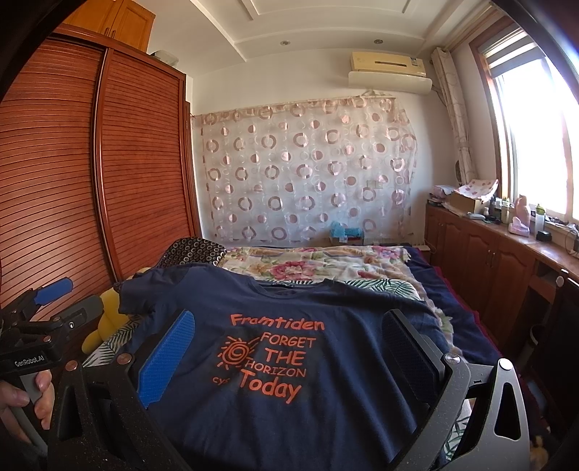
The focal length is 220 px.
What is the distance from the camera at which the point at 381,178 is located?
1984 mm

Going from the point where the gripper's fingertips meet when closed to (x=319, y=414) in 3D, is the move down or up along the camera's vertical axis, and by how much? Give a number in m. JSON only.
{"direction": "down", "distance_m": 0.180}

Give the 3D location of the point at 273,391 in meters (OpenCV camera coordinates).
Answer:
(-0.023, 0.205, 0.270)

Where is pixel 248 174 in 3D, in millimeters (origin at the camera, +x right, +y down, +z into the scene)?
(-416, -744, 2189)

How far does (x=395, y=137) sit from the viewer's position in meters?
1.827

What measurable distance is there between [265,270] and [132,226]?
79.2cm

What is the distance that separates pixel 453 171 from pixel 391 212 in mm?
895

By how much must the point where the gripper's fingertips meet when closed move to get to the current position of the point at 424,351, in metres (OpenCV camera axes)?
(0.052, 0.005, -0.060)

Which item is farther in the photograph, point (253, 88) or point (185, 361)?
point (253, 88)

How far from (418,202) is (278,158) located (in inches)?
59.10

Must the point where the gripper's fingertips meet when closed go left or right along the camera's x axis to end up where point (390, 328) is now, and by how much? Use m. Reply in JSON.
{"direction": "right", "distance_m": 0.049}

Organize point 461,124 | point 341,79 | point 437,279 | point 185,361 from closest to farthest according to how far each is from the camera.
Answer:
point 185,361, point 437,279, point 461,124, point 341,79

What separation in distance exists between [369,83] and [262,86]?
43.34 inches

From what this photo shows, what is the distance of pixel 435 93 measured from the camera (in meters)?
1.576

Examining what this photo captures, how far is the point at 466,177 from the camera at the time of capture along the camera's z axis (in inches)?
59.09

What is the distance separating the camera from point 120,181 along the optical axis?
78.5cm

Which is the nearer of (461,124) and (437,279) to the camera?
(437,279)

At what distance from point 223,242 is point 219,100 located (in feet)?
5.350

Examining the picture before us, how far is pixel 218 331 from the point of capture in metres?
0.405

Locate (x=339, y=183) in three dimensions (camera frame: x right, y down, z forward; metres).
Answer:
(0.498, -0.623, 2.084)

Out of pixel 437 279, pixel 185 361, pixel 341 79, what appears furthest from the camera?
pixel 341 79

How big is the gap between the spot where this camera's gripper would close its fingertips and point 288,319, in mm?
322

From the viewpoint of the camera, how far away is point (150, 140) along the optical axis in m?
0.953

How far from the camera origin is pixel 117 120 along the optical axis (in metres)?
0.686

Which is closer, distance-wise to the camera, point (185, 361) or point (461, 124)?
point (185, 361)

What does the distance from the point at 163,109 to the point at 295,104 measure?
1345 millimetres

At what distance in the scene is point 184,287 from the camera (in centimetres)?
47.3
